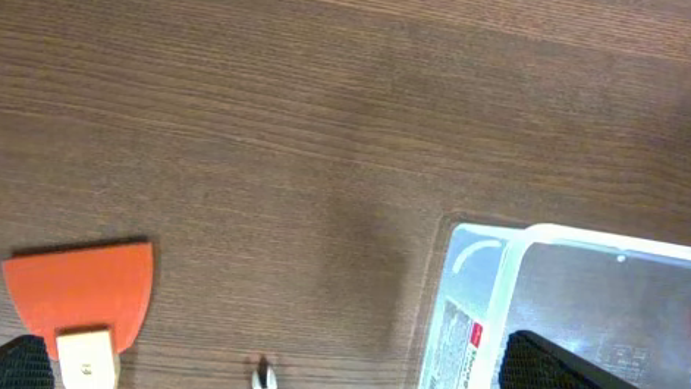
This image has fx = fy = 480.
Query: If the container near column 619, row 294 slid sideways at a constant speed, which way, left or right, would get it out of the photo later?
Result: left
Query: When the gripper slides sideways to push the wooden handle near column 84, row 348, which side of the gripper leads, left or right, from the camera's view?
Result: left
